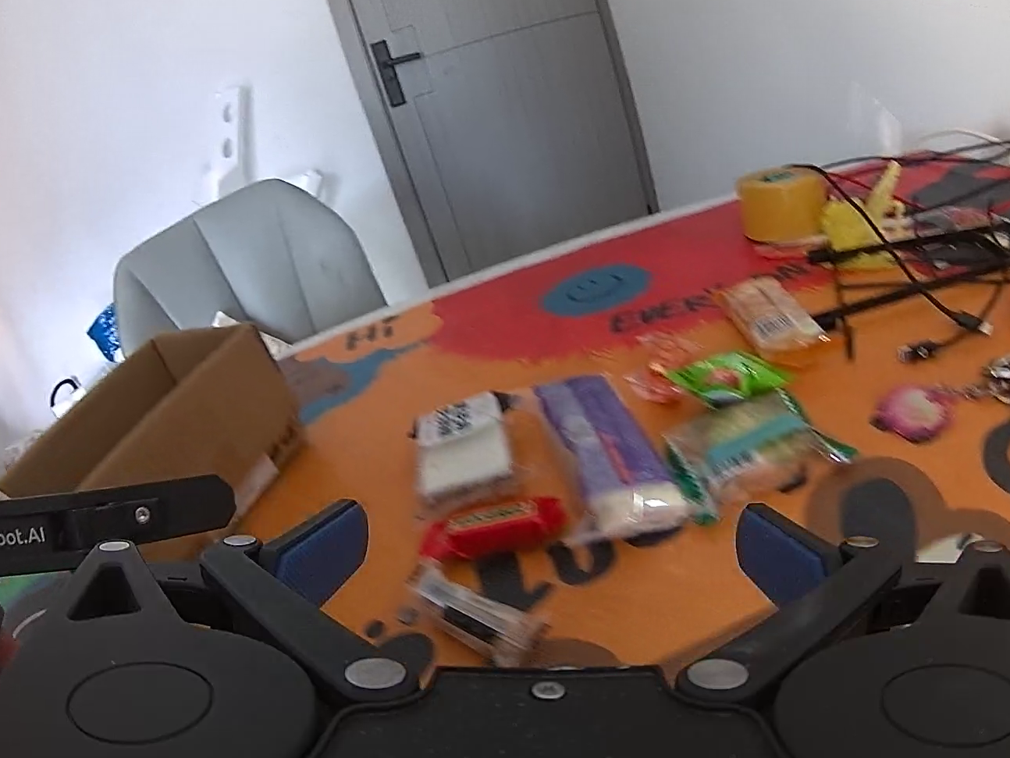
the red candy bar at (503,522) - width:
26 millimeters.
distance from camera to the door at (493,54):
1730 millimeters.
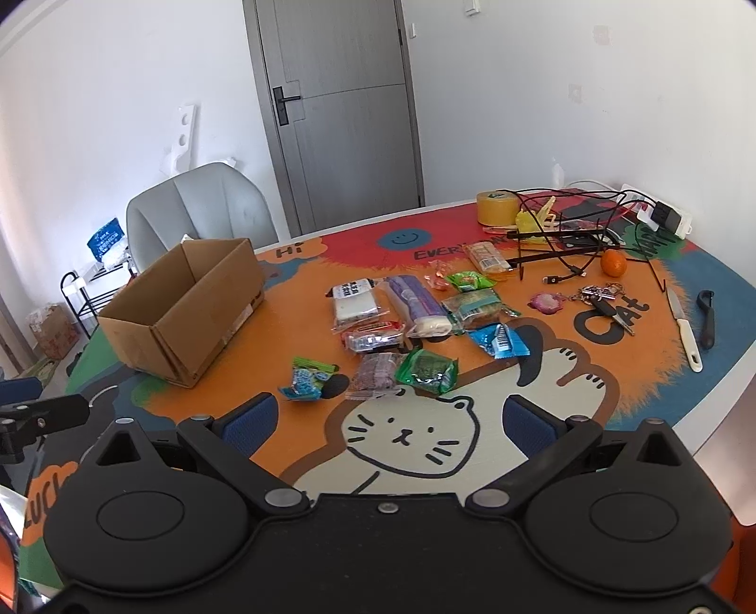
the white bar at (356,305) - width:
52 millimeters.
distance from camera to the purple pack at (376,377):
332 millimeters.
